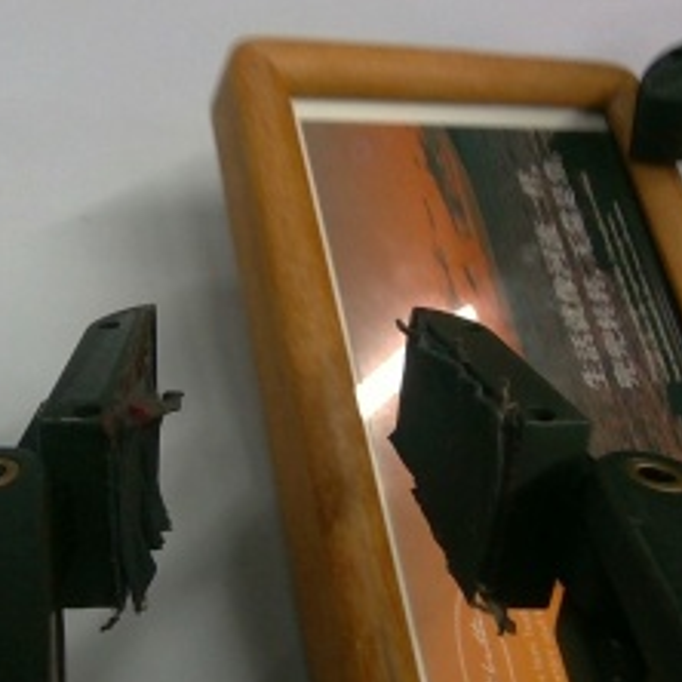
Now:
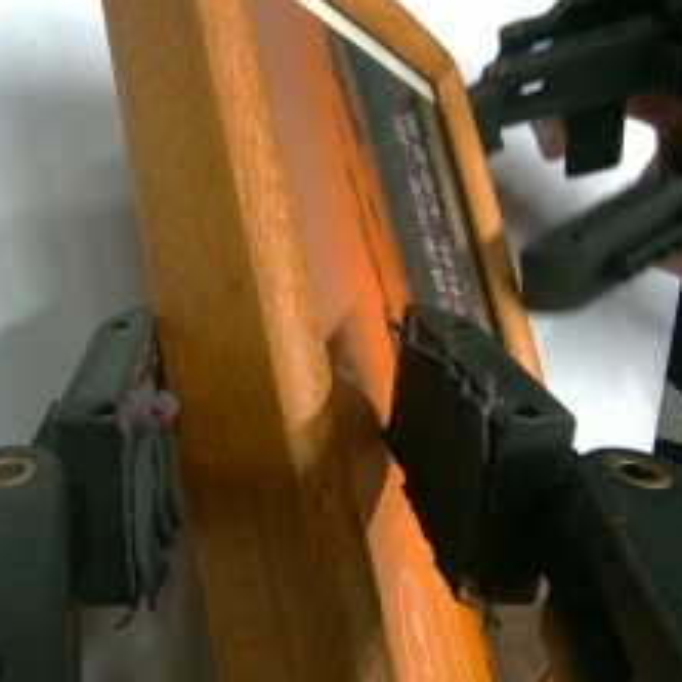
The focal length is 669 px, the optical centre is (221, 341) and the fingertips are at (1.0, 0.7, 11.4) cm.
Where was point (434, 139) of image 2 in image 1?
[600, 169]
